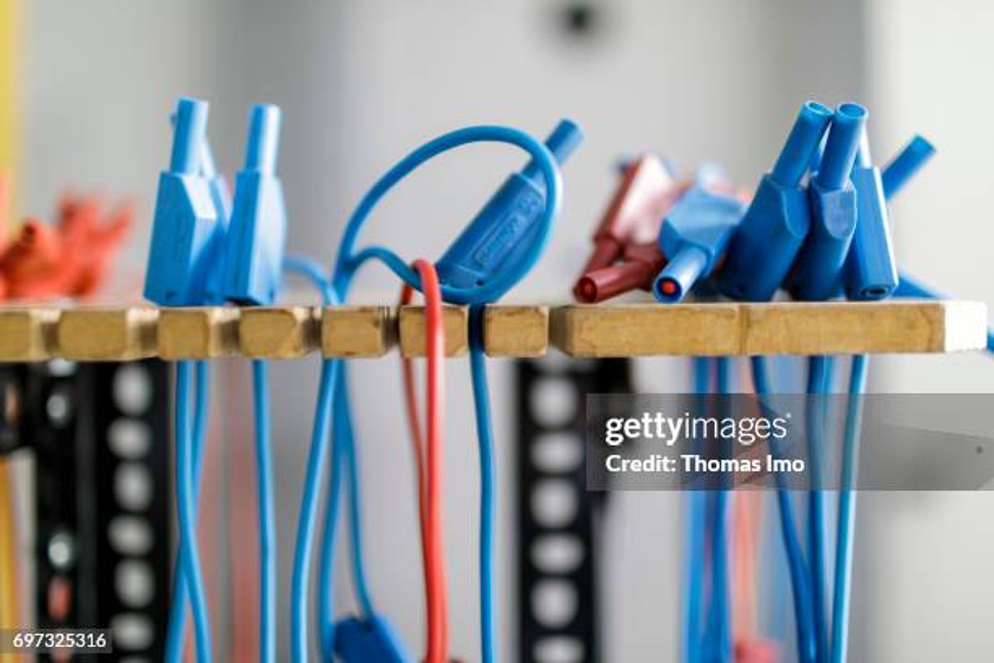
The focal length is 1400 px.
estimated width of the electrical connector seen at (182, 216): 0.016 m
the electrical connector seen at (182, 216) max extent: 0.054 m
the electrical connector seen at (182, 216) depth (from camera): 0.368 m
